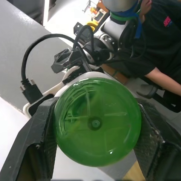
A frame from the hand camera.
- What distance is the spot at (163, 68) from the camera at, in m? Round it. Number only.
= 0.98
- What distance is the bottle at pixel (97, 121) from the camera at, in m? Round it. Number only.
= 0.08
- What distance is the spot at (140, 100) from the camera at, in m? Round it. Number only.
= 0.08
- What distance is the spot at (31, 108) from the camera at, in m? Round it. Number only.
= 0.19
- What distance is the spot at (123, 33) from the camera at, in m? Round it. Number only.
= 0.31
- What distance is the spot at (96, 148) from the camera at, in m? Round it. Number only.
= 0.08
